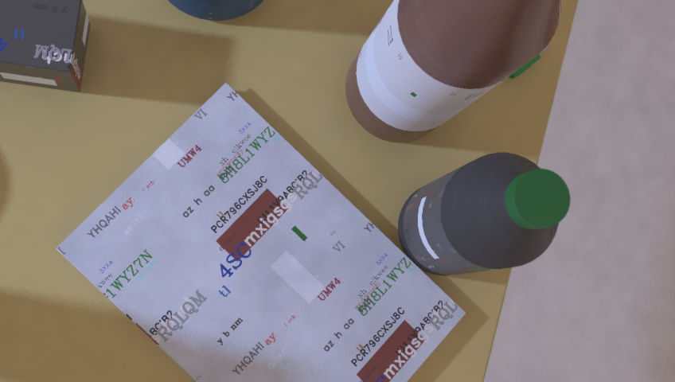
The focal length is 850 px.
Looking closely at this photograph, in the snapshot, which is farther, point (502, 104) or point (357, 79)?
point (502, 104)

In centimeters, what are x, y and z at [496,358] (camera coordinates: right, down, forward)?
(28.0, 29.6, 150.7)

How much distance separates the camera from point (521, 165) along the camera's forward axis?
0.468m

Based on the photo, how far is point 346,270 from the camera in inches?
22.51

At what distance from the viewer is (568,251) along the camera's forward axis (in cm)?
155.8

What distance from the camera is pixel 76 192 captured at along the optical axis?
55.7cm

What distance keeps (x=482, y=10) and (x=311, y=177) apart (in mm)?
218

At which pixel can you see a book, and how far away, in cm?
(256,262), 56.2 cm

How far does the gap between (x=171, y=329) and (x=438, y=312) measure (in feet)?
0.583

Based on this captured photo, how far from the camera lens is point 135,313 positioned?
1.785 ft

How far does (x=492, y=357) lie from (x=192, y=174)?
1058 millimetres

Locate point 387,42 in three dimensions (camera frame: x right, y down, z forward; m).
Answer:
(0.028, -0.083, 0.476)

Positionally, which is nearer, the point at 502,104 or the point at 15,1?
the point at 15,1

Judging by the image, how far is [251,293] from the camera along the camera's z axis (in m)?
0.558

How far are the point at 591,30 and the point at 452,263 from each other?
1.233 metres

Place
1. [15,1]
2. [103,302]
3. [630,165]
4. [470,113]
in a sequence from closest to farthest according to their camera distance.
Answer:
[15,1] → [103,302] → [470,113] → [630,165]

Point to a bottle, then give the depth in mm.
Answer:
[483, 216], 458 mm

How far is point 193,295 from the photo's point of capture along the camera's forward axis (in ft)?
1.810

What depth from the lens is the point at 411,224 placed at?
55.6 cm
